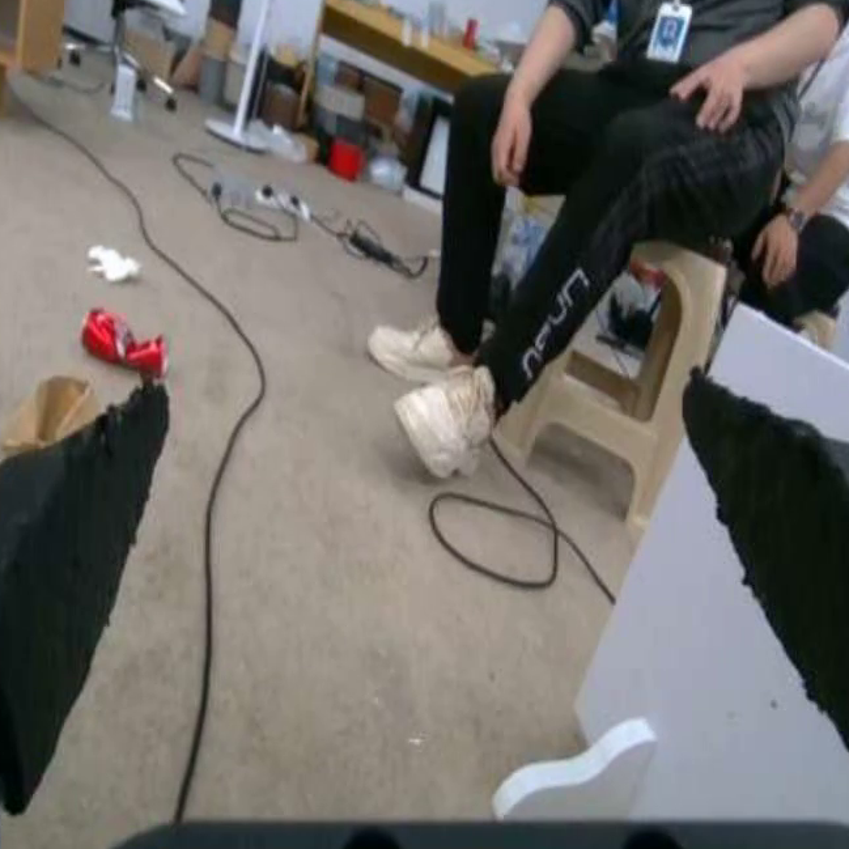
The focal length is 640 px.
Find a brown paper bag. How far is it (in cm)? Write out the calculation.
Location: (49, 410)
Endpoints: (2, 434), (93, 388)
Size in the image = √((93 - 2)² + (434 - 388)²) = 102 px
True size ≈ 11.6 cm
Distance from the camera = focal length · true size / size in the image = 640 · 11.6 / 102 = 72.8 cm
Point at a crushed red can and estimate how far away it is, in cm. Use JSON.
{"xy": [123, 340], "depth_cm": 102.2}
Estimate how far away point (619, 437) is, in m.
1.288
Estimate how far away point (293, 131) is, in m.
3.831
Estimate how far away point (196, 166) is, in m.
2.481
